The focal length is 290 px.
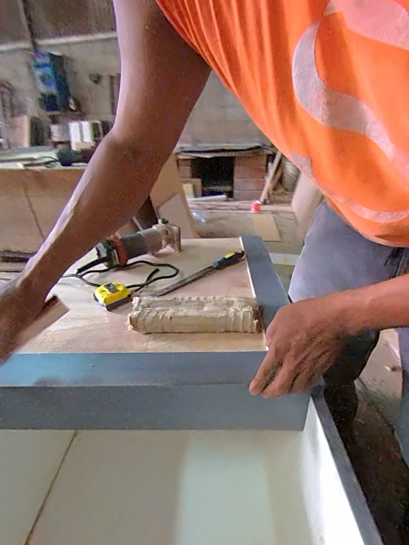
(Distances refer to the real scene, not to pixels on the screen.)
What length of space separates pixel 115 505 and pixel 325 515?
68.0cm

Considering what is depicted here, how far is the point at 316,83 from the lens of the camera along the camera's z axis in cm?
19.5

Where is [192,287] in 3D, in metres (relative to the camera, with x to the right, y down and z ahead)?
(-0.028, 0.036, 0.685)

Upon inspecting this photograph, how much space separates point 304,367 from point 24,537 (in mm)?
876

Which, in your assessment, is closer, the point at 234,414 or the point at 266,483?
the point at 234,414

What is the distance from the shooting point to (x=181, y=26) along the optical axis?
0.767 feet

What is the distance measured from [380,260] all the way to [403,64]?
0.347 meters

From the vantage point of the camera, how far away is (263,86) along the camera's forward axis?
0.224 meters

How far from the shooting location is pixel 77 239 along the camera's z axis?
1.403 ft

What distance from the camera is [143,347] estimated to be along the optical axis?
49.8 cm

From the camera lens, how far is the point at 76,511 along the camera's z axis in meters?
0.783

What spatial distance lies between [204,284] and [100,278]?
0.274 m

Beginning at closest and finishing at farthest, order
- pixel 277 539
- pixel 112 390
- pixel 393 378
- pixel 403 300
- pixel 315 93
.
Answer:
pixel 315 93 → pixel 403 300 → pixel 112 390 → pixel 277 539 → pixel 393 378

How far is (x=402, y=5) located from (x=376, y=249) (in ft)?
1.211

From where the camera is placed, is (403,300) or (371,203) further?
(403,300)

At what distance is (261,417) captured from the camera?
46.3 cm

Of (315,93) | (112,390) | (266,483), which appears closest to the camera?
(315,93)

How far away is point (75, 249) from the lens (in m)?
0.433

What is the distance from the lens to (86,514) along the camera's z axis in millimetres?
782

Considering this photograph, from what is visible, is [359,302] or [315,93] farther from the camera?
[359,302]

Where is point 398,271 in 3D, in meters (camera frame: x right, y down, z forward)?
(0.279, -0.001, 0.413)

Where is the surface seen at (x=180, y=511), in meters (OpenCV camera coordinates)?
(-0.065, 0.658, 0.786)

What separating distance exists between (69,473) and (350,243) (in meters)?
0.980
